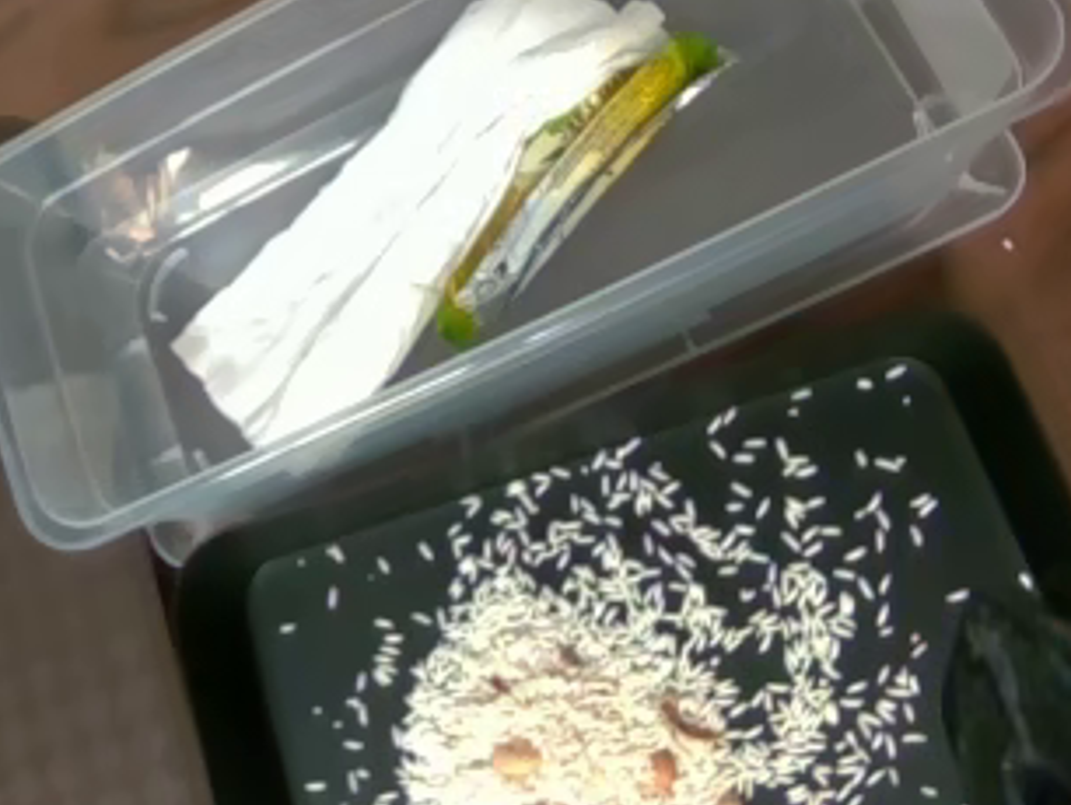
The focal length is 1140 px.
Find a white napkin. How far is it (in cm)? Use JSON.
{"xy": [292, 344], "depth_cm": 40.9}
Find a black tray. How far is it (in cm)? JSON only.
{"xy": [946, 414], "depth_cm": 35.6}
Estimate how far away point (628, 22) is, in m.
0.382
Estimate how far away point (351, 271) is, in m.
0.406
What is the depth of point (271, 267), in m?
0.425
